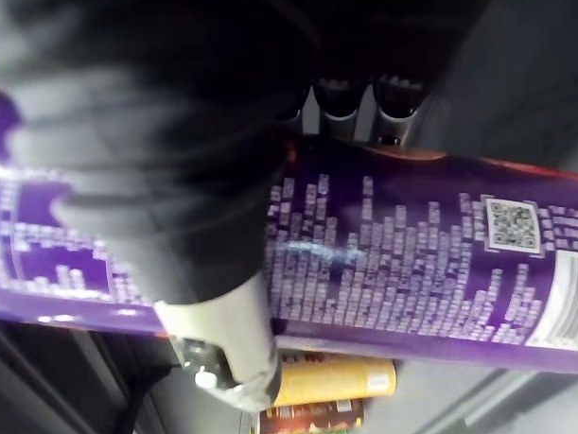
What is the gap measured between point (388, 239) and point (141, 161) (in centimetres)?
6.0

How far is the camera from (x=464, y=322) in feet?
0.254

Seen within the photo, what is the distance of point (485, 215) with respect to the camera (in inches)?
3.07

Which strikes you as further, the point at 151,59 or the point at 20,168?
the point at 20,168

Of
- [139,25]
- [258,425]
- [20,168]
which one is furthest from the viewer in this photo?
[258,425]

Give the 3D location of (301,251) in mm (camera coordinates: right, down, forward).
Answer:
(3, 9, 77)

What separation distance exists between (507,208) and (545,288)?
23 mm

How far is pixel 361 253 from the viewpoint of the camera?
0.076m

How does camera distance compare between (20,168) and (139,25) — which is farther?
(20,168)

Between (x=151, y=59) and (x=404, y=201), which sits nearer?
(x=151, y=59)

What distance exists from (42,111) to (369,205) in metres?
0.070

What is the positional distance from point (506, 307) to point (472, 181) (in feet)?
0.116

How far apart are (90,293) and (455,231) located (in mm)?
99

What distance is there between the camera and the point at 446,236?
2.97 inches

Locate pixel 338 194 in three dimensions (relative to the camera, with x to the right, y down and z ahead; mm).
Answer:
(13, -6, 79)

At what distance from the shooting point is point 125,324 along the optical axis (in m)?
0.081

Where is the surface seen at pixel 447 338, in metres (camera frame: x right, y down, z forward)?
(0.045, 0.034, 0.080)

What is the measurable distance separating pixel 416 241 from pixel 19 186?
104 mm

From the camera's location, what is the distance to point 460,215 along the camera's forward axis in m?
0.077

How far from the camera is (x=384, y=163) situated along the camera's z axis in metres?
0.085

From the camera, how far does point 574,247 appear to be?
0.078 m

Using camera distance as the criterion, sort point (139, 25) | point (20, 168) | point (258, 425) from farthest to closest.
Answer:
point (258, 425), point (20, 168), point (139, 25)

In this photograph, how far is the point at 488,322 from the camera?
7.7 cm
